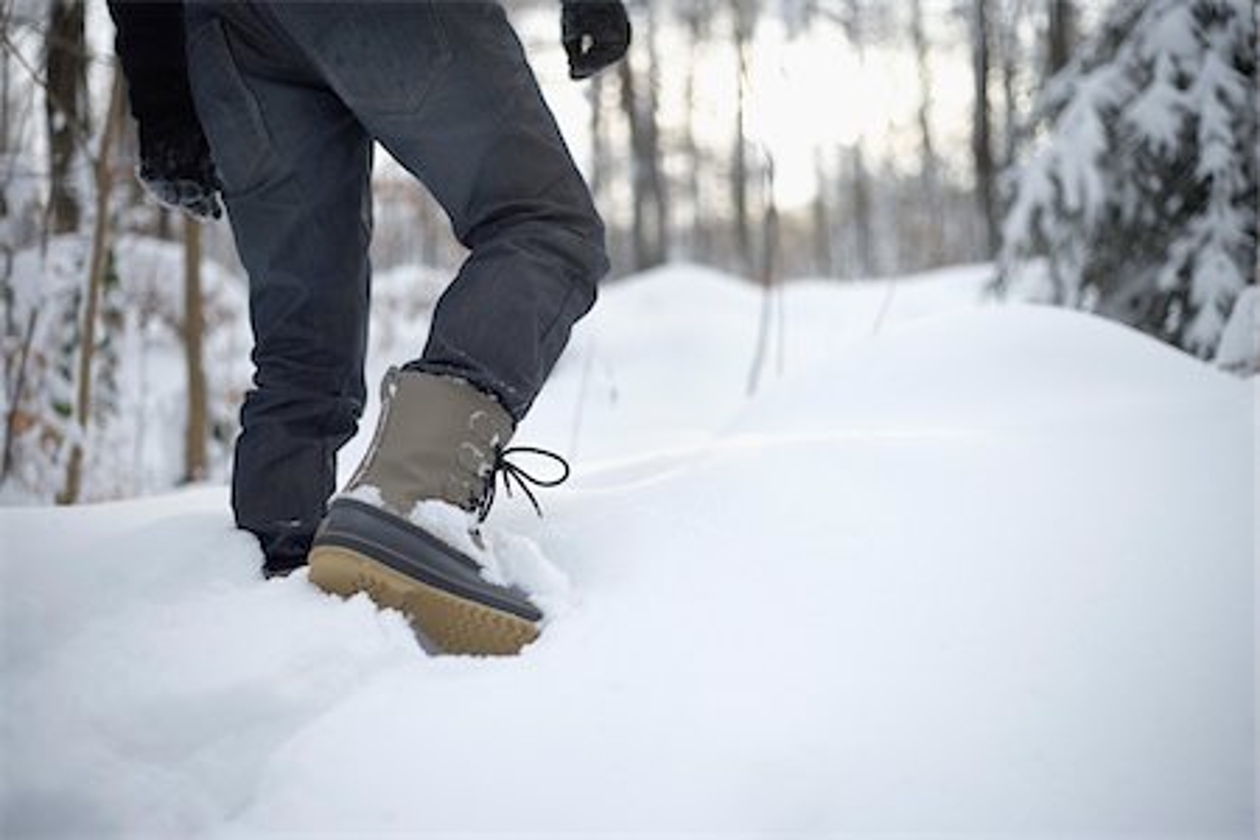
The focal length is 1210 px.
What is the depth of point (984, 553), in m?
1.359
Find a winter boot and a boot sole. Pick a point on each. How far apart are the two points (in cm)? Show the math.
Winter boot: pixel (407, 539), depth ≈ 127.3 cm
Boot sole: pixel (421, 606), depth ≈ 128.0 cm
Difference across the image ≈ 7.3 cm
Depth difference = 128.0 − 127.3 = 0.7 cm
Total distance = √(difference across the image² + depth difference²) = √(7.3² + 0.7²) = 7.3 cm
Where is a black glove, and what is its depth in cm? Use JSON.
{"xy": [180, 169], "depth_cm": 166.2}
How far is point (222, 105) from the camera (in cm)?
149.9
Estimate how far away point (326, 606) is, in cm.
130.0
